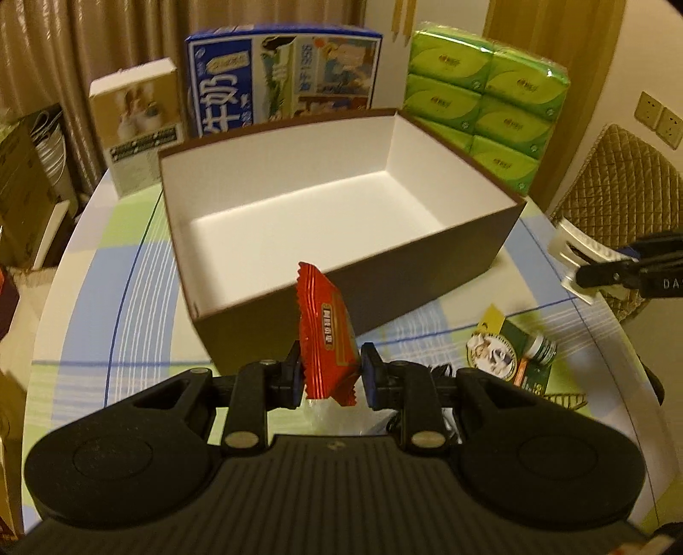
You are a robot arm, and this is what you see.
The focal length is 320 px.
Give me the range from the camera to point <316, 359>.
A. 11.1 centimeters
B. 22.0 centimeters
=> A
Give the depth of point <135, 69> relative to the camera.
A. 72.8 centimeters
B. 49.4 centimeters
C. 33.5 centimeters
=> C
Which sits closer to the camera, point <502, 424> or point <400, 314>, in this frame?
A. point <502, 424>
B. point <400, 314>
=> A
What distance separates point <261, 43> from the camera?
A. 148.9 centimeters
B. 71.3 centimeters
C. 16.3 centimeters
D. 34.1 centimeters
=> D
